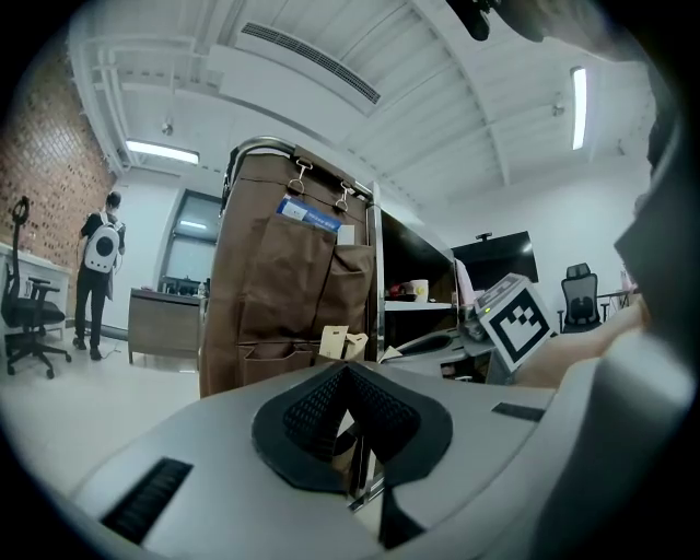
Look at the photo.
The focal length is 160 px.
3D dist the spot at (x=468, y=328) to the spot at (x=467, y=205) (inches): 164.0
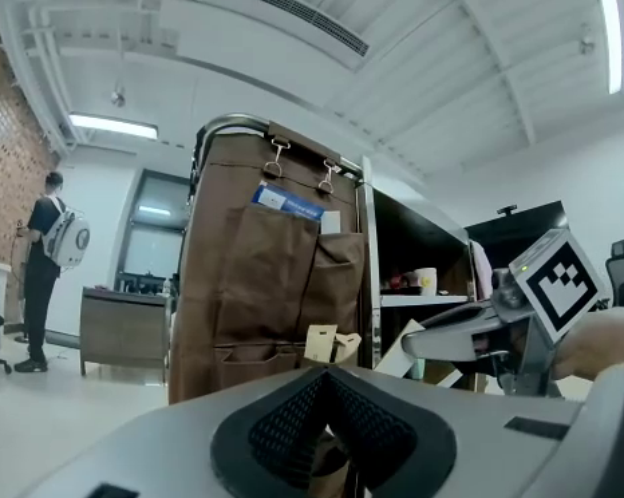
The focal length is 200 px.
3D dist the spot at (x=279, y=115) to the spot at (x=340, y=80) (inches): 30.9
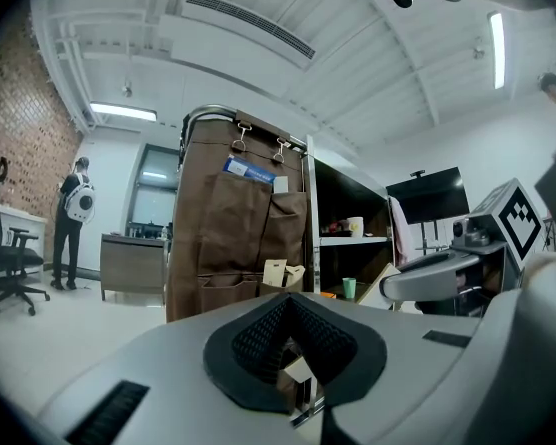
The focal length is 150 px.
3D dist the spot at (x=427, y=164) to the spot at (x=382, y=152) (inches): 44.9
